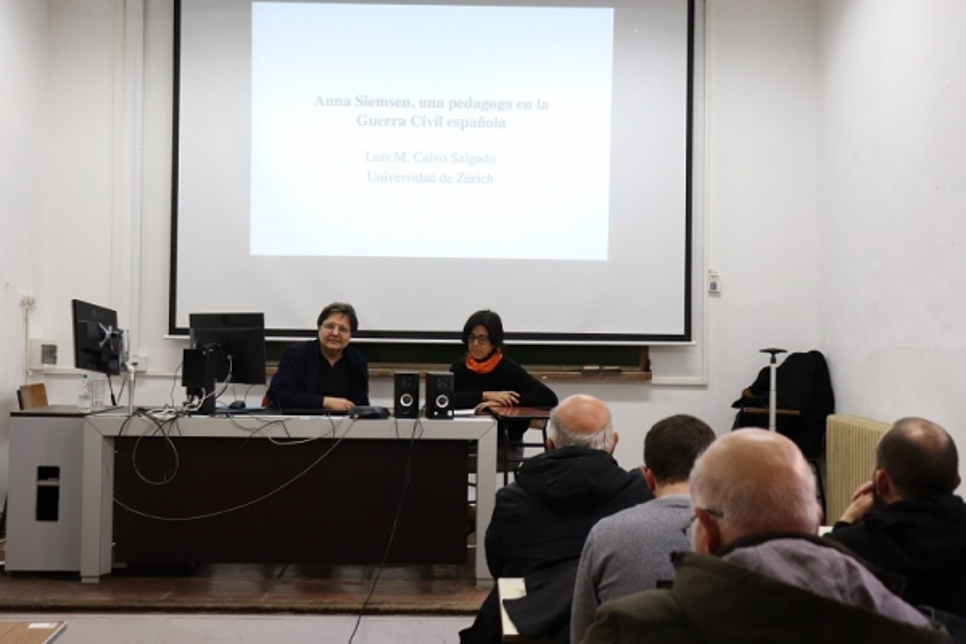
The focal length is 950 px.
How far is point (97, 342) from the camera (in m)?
4.46
